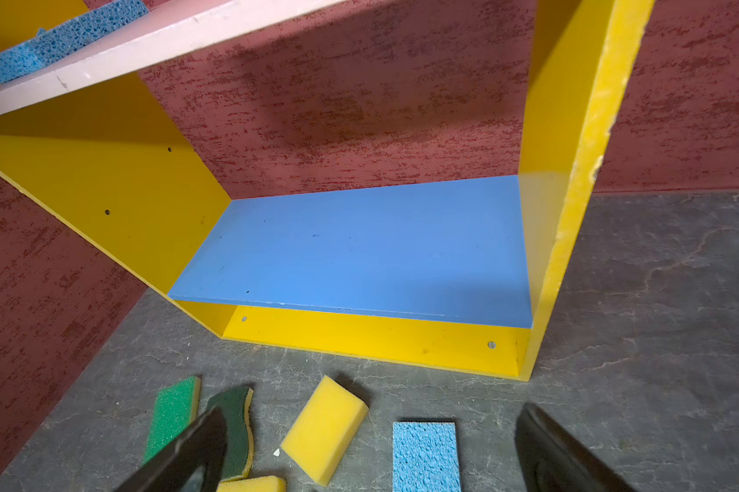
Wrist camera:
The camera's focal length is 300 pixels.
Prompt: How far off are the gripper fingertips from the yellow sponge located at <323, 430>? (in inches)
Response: 12.8 in.

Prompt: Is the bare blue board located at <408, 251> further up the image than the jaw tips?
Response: Yep.

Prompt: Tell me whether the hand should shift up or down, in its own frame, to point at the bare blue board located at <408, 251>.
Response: Down.

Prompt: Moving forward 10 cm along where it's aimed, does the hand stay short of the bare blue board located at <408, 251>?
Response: Yep.

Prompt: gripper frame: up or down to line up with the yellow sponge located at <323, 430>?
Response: Down.

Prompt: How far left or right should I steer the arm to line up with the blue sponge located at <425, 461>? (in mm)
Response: Right by 67 mm.

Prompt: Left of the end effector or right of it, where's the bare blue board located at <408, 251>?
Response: Right.

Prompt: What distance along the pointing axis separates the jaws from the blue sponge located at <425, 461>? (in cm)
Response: 14.5 cm.

